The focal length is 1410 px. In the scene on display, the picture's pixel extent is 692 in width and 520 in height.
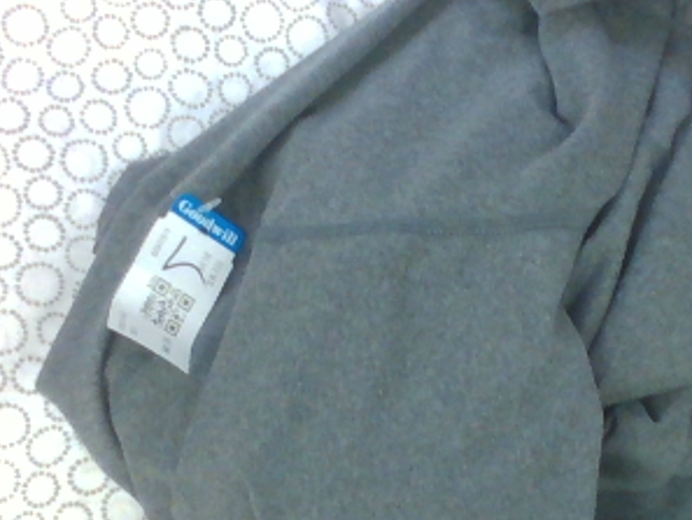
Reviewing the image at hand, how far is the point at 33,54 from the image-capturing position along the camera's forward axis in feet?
1.79

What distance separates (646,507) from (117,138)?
241 mm

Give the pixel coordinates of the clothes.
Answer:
[569,339]

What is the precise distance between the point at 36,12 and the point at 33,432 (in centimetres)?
15.7

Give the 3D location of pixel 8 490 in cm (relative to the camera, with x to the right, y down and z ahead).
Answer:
(-12.3, 8.5, 52.5)

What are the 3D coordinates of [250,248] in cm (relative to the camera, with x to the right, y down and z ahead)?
(-3.4, -0.4, 50.7)

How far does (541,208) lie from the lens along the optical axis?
19.61 inches

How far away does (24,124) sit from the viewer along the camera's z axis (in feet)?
1.78

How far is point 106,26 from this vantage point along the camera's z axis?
547 mm

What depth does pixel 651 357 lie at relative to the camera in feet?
1.64

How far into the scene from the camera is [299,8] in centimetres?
54.7

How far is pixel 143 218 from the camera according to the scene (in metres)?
0.52

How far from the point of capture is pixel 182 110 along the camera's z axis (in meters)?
0.54

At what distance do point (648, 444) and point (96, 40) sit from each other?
0.835ft
